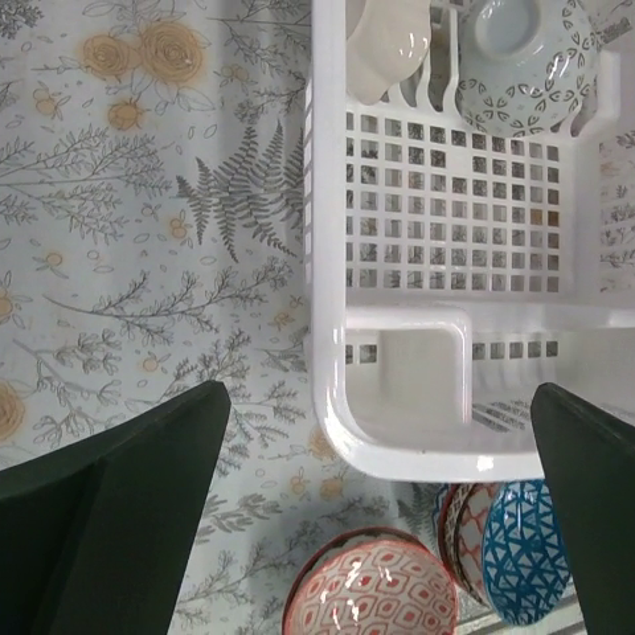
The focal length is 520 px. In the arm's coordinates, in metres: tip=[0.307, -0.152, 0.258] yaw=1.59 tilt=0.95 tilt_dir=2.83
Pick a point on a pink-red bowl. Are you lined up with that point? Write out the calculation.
Pink-red bowl: at (372, 589)
Spot straight below the gripper: (245, 353)
Gap right in the picture ~ 0.075 m
Gap up in the picture ~ -0.160 m
Picture right, in the arm's axes = (cos(yaw), sin(yaw)) = (cos(1.59), sin(1.59)) = (-0.019, 1.000)
Picture up, in the arm's axes = (-sin(yaw), cos(yaw)) = (-1.000, -0.019)
Move = gap right * picture right + gap up * picture up = 0.075 * (-0.019, 1.000) + (-0.160) * (-1.000, -0.019) = (0.159, 0.078) m
Goal = tip + move = (0.307, -0.152) + (0.159, 0.078) = (0.466, -0.074) m
Length of the move = sqrt(0.159**2 + 0.078**2) = 0.177 m
Lined up (within 0.02 m)? 0.177 >= 0.02, so no
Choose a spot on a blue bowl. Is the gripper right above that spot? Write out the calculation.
Blue bowl: at (527, 556)
Spot straight below the gripper: (245, 353)
Gap right in the picture ~ 0.169 m
Gap up in the picture ~ -0.137 m
Picture right, in the arm's axes = (cos(yaw), sin(yaw)) = (cos(1.59), sin(1.59)) = (-0.019, 1.000)
Picture up, in the arm's axes = (-sin(yaw), cos(yaw)) = (-1.000, -0.019)
Move = gap right * picture right + gap up * picture up = 0.169 * (-0.019, 1.000) + (-0.137) * (-1.000, -0.019) = (0.134, 0.172) m
Goal = tip + move = (0.307, -0.152) + (0.134, 0.172) = (0.441, 0.020) m
Length of the move = sqrt(0.134**2 + 0.172**2) = 0.218 m
Lined up (within 0.02 m)? 0.218 >= 0.02, so no
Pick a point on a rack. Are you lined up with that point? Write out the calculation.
Rack: at (520, 457)
Spot straight below the gripper: (245, 353)
Gap right in the picture ~ 0.128 m
Gap up in the picture ~ -0.054 m
Picture right, in the arm's axes = (cos(yaw), sin(yaw)) = (cos(1.59), sin(1.59)) = (-0.019, 1.000)
Picture up, in the arm's axes = (-sin(yaw), cos(yaw)) = (-1.000, -0.019)
Move = gap right * picture right + gap up * picture up = 0.128 * (-0.019, 1.000) + (-0.054) * (-1.000, -0.019) = (0.052, 0.129) m
Goal = tip + move = (0.307, -0.152) + (0.052, 0.129) = (0.359, -0.023) m
Length of the move = sqrt(0.052**2 + 0.129**2) = 0.139 m
Lined up (within 0.02 m)? 0.139 >= 0.02, so no
